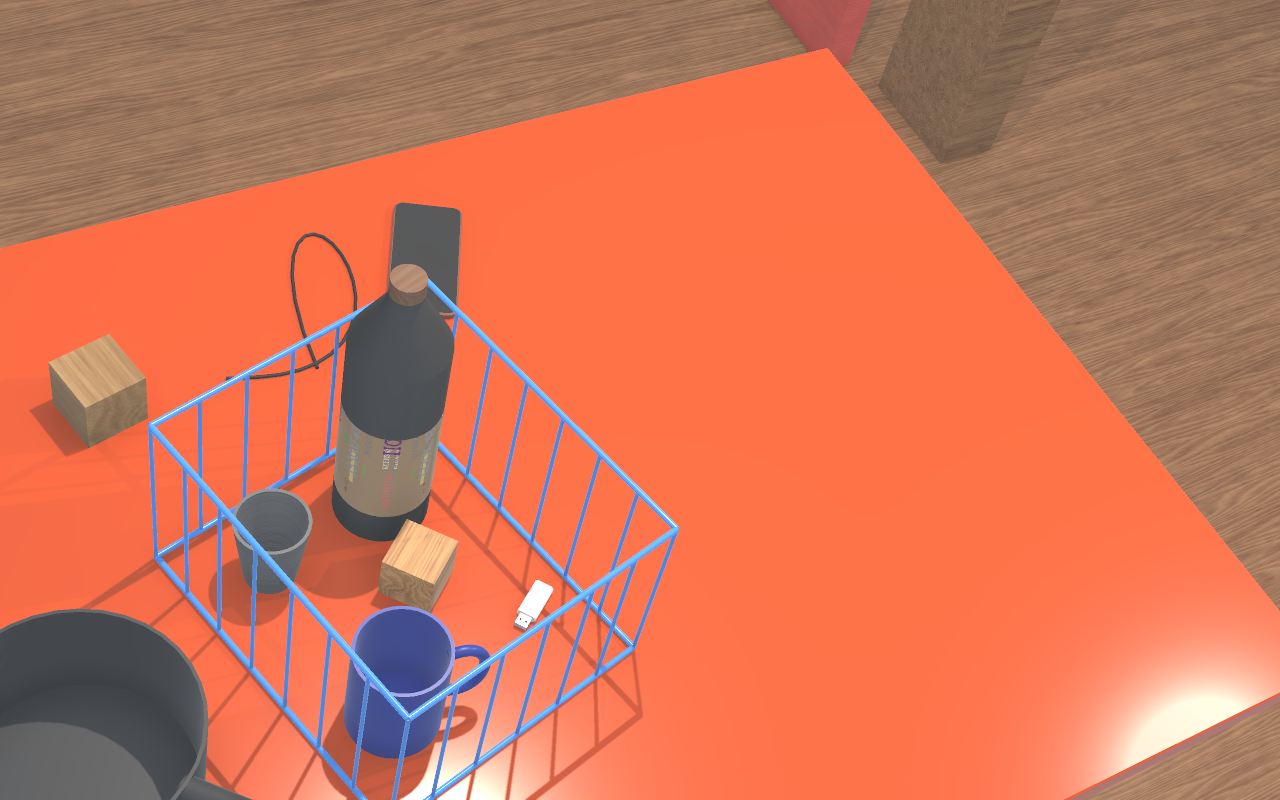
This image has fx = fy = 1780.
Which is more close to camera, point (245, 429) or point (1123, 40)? point (245, 429)
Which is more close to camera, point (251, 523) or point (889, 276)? point (251, 523)
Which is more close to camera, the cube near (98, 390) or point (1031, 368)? the cube near (98, 390)
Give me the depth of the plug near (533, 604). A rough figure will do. 1.6m
